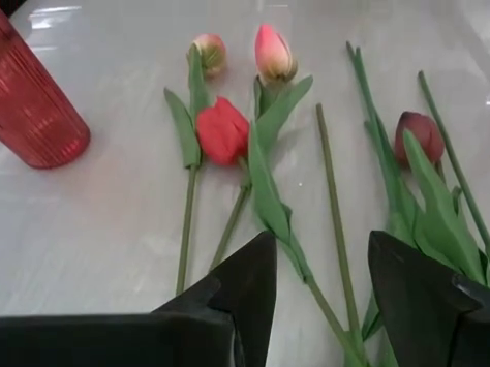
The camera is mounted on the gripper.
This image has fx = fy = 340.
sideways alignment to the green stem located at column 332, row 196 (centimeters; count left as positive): -1.7
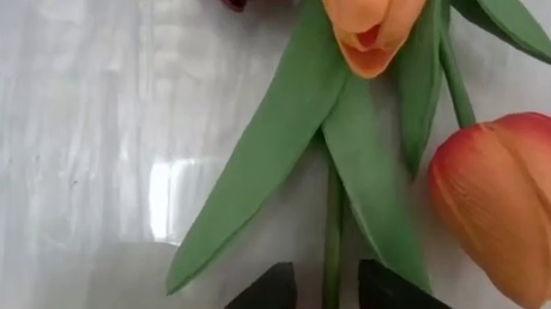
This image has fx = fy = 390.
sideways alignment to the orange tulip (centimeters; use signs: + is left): -4.3
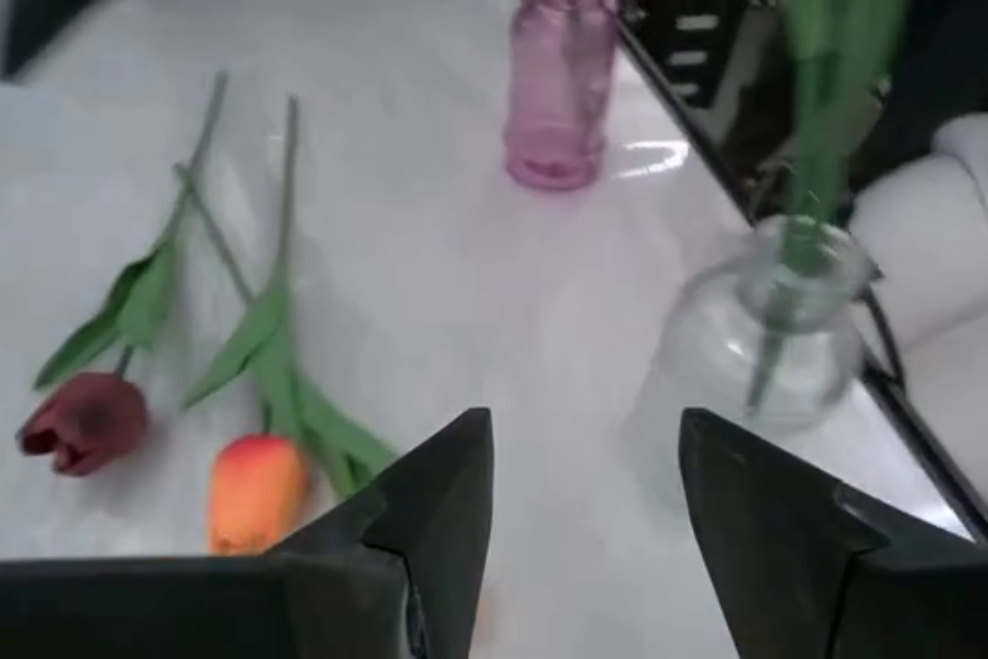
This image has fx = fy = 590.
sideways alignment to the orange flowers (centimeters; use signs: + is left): 11.3
